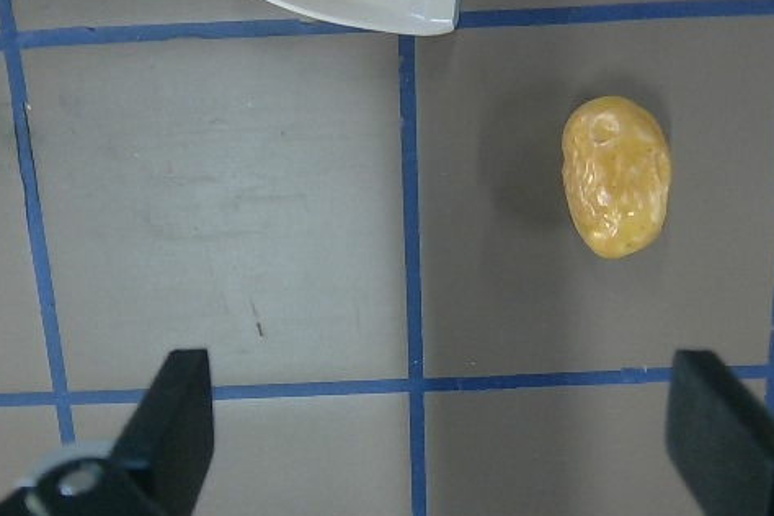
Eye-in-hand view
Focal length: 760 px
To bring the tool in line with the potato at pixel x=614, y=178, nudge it right.
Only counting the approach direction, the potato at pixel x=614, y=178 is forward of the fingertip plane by 279 mm.
